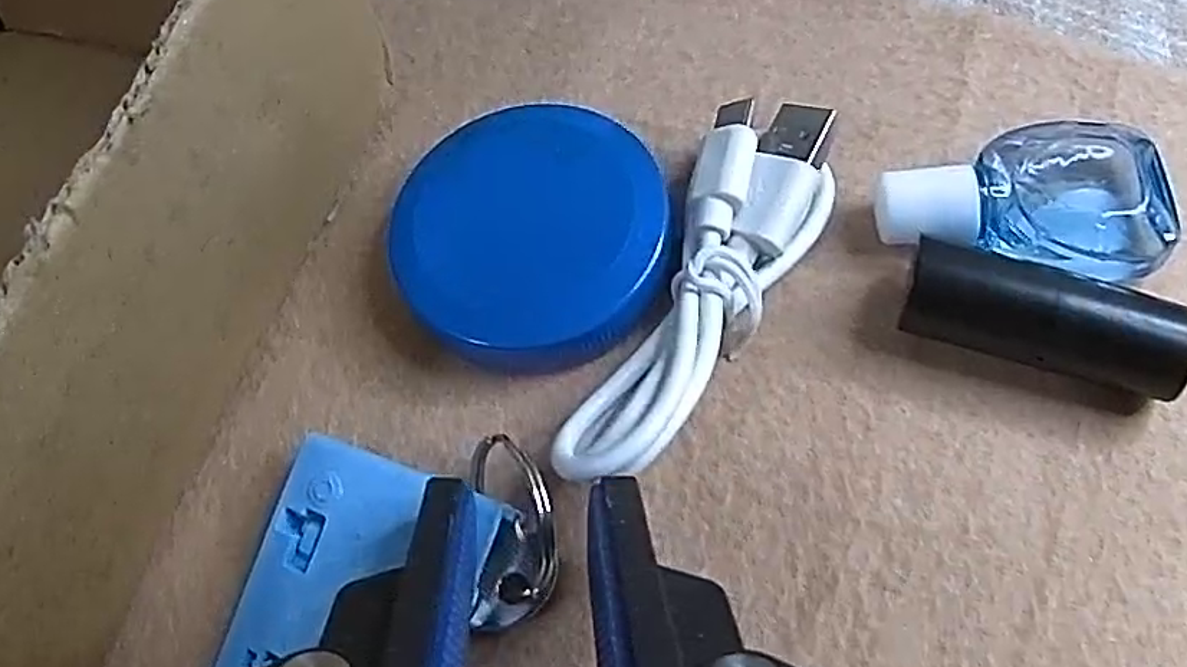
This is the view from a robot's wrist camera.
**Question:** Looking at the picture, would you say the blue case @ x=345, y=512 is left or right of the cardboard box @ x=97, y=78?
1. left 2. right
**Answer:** 2

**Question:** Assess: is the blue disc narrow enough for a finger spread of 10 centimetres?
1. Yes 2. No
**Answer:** 1

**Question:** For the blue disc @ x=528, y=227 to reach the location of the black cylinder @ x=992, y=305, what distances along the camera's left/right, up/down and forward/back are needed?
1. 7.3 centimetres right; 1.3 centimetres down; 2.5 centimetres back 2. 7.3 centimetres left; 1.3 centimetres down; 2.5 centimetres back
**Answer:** 1

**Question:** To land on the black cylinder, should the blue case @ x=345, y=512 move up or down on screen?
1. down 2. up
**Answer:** 2

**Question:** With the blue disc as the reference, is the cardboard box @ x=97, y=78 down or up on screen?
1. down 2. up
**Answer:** 2

